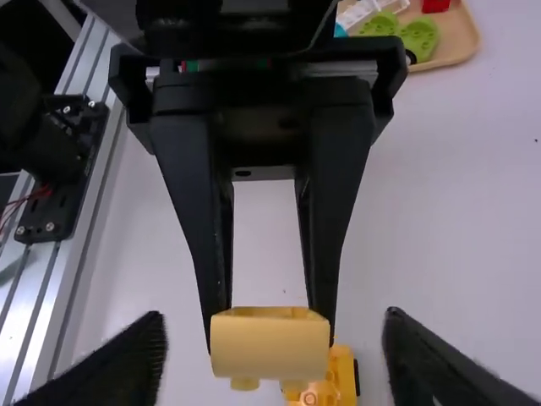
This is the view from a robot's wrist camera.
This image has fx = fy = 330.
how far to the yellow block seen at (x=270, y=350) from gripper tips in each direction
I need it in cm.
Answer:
left: 0.1, down: 0.0, back: 0.8
